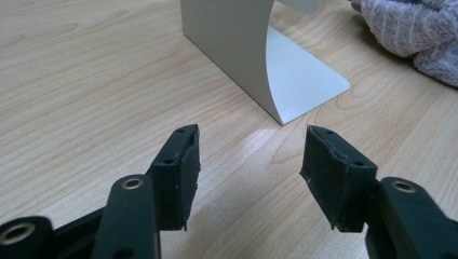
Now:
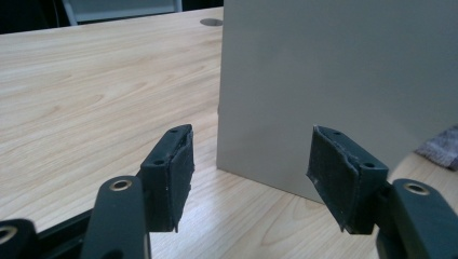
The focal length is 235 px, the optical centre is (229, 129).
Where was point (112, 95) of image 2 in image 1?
[89, 24]
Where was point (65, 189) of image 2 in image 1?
[45, 118]
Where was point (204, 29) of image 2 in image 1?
out of view
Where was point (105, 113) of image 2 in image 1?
[82, 42]
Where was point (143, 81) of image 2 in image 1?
[123, 9]
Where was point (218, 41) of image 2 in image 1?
out of view
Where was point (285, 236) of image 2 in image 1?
[296, 155]
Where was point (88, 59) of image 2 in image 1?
out of view
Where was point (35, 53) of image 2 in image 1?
out of view
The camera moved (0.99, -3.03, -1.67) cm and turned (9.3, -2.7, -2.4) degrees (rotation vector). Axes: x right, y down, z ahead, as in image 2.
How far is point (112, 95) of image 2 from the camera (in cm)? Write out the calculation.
In image 1: (89, 24)
Lens distortion: small
Corrected for the turn = (89, 24) rotated by (-9.3, 2.7, 2.4) degrees = (114, 64)
Disparity in y = 64 − 95 = -31 px
Pixels from centre = 64 − 129 = -65 px
Depth = (focal length × move down − pixels from centre × move ahead) ÷ disparity = (235 × (-3.03) − (-65) × (-1.67)) ÷ (-31) = (-712.05 − 108.55) ÷ (-31) = -820.6 ÷ (-31) = 26.5 cm
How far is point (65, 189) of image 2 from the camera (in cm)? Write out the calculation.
In image 1: (45, 118)
Lens distortion: small
Corrected for the turn = (45, 118) rotated by (-9.3, 2.7, 2.4) degrees = (62, 149)
Disparity in y = 149 − 189 = -40 px
Pixels from centre = 149 − 129 = 20 px
Depth = (focal length × move down − pixels from centre × move ahead) ÷ disparity = (235 × (-3.03) − 20 × (-1.67)) ÷ (-40) = (-712.05 − (-33.4)) ÷ (-40) = -678.65 ÷ (-40) = 17.0 cm
